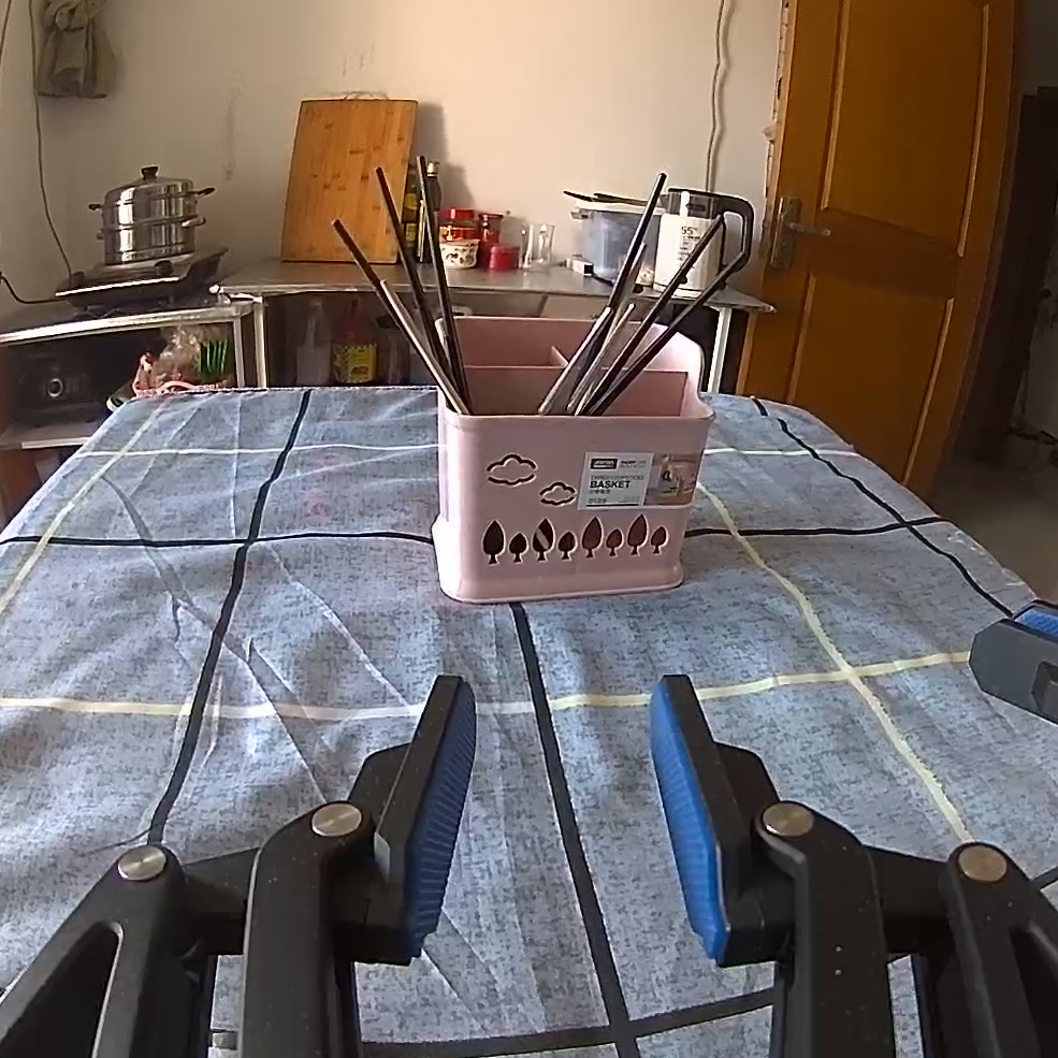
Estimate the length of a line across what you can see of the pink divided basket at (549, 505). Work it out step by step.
Physical size: about 14.3 cm
Edge pixels: (440, 455), (698, 471)
Size in the image = sqrt((698 - 440)^2 + (471 - 455)^2) = 258 px
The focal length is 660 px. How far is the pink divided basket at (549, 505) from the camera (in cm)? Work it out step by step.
Depth = focal length * physical size / size in the image = 660 * 14.3 / 258 = 36.6 cm
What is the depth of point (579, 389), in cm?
33.7
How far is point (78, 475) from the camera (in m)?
0.441
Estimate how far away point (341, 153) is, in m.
1.395
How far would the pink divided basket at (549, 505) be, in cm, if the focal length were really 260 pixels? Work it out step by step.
Depth = focal length * physical size / size in the image = 260 * 14.3 / 258 = 14.4 cm
